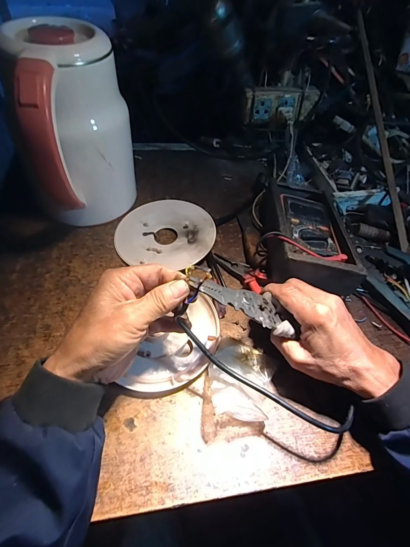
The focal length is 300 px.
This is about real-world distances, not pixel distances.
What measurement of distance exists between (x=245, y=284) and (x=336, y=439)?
0.676ft

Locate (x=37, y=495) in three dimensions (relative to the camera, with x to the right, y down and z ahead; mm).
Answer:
(-121, 160, 214)

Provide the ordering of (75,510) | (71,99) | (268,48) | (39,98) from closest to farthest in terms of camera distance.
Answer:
1. (75,510)
2. (39,98)
3. (71,99)
4. (268,48)

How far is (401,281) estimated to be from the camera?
1.496 feet

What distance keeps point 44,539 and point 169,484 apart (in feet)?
0.359

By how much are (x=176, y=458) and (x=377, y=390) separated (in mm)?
207

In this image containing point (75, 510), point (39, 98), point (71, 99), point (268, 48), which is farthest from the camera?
point (268, 48)

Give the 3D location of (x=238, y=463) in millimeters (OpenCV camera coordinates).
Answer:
(33, 189, 299)

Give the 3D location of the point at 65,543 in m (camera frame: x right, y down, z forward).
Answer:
(-0.106, 0.204, 0.225)

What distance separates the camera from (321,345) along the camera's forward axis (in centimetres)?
30.0

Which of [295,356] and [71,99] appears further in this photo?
[71,99]

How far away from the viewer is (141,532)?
485mm

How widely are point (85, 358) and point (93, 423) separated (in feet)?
0.230

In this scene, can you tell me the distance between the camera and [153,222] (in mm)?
477

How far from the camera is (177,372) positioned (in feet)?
1.106

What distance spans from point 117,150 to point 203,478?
0.424m

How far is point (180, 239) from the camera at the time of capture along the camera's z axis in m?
0.458

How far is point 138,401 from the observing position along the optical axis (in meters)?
0.324

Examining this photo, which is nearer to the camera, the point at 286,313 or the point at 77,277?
the point at 286,313

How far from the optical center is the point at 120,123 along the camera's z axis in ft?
1.380

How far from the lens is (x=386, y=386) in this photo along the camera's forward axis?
0.294 m

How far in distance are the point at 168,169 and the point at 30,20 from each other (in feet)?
0.949

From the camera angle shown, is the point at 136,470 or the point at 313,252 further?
the point at 313,252
